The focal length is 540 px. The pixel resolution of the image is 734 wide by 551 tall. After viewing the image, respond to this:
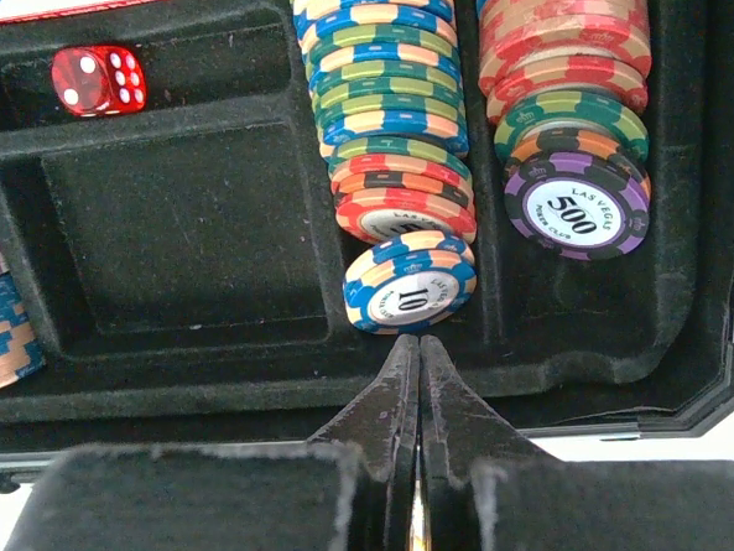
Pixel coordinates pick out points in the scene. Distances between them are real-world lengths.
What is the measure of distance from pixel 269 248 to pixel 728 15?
0.141 meters

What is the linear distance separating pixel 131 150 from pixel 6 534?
20.4cm

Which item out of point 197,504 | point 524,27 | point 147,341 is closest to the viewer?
point 197,504

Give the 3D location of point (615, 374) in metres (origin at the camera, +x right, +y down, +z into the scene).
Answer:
(0.068, 0.027, 0.138)

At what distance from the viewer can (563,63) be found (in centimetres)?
11.5

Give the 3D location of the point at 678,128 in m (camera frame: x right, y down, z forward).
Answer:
(0.074, -0.035, 0.120)

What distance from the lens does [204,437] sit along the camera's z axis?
0.163 meters

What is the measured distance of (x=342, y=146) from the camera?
0.138 metres

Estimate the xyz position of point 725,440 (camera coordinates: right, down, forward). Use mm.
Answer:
(132, 61, 182)

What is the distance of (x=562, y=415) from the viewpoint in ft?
0.454

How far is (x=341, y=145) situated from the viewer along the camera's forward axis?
139 millimetres

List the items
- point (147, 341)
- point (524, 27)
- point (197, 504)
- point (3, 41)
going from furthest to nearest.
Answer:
point (147, 341) > point (3, 41) > point (524, 27) > point (197, 504)

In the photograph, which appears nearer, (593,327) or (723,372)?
(723,372)

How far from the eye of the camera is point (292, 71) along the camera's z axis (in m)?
0.145

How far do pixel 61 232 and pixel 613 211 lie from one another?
178 millimetres

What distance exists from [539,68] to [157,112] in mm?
110

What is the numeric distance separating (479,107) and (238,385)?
0.345ft

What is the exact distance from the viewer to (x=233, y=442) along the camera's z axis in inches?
6.26

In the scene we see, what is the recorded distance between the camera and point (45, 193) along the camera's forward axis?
188 mm

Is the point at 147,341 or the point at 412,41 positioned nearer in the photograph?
the point at 412,41

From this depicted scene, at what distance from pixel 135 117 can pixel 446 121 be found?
9.5 cm

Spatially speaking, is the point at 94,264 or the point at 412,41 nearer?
the point at 412,41

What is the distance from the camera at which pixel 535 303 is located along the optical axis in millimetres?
166
